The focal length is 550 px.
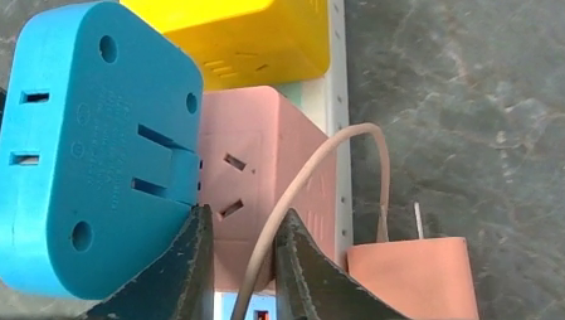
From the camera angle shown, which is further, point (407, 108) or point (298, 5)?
point (407, 108)

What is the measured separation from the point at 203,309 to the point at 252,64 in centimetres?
13.1

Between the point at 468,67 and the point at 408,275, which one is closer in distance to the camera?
the point at 408,275

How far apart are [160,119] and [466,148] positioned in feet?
0.412

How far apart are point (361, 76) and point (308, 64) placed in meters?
0.037

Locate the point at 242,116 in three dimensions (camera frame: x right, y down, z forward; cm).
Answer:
(-1.1, -1.2, 14.9)

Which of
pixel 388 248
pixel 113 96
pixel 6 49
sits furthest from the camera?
pixel 6 49

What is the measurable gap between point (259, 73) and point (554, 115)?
0.107 m

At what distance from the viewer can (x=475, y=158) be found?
8.07 inches

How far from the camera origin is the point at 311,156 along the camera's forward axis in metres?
0.154

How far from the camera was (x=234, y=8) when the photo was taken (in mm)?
171

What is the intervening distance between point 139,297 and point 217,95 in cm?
7.9

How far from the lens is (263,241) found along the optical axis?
0.432 feet

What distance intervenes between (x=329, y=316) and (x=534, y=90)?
158mm

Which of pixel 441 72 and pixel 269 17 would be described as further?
pixel 441 72

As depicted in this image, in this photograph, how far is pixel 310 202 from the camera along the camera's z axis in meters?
0.166

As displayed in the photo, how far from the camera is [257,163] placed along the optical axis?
0.145m

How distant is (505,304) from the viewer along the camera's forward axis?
0.629ft

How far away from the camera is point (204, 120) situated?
152mm

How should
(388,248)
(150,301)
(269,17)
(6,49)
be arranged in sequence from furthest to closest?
1. (6,49)
2. (388,248)
3. (269,17)
4. (150,301)

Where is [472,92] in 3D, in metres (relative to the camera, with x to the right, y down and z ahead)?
(0.072, -0.026, 0.210)

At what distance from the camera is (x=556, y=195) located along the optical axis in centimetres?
19.3

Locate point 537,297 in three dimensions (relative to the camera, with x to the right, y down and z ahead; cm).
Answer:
(8.6, 4.7, 18.9)
